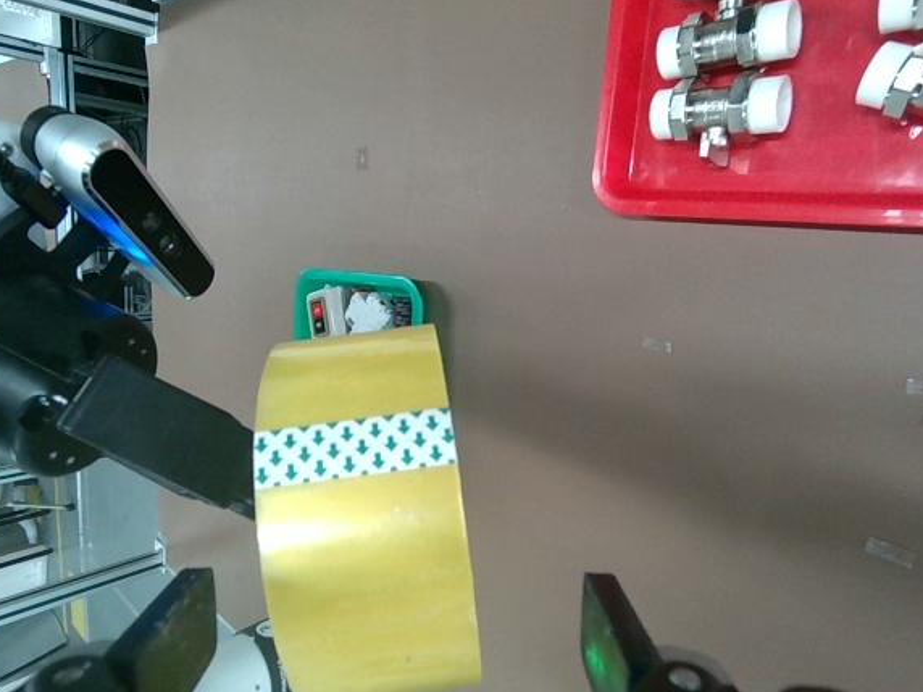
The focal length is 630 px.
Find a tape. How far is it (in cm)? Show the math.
Position in the image: (365, 518)
Endpoints: (257, 531), (464, 504)
Apparent size = √((464 − 257)² + (531 − 504)²) = 209 px
Real size ≈ 5.1 cm
Depth = focal length × real size / apparent size = 630 × 5.1 / 209 = 15.4 cm
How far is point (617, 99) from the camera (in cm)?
57.2
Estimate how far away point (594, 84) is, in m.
0.607
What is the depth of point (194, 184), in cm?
118.2
